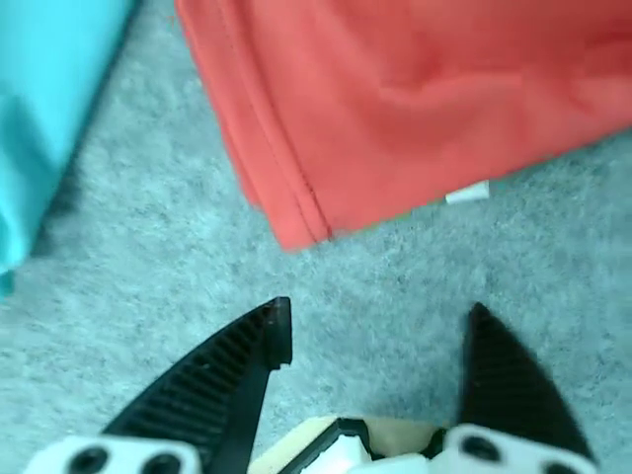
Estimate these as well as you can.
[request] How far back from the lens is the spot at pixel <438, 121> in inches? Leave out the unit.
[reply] 5.9
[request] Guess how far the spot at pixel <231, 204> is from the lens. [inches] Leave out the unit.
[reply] 6.6
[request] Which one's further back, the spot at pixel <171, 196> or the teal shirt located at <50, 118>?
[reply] spot at pixel <171, 196>
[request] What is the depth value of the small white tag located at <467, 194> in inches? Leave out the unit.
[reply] 6.5
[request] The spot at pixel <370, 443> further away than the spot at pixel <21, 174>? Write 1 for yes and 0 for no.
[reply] 1
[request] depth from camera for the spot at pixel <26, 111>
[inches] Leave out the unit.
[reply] 5.5
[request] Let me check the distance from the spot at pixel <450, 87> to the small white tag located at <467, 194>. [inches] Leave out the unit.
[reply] 1.6
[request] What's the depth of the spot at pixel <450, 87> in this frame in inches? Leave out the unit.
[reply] 5.7
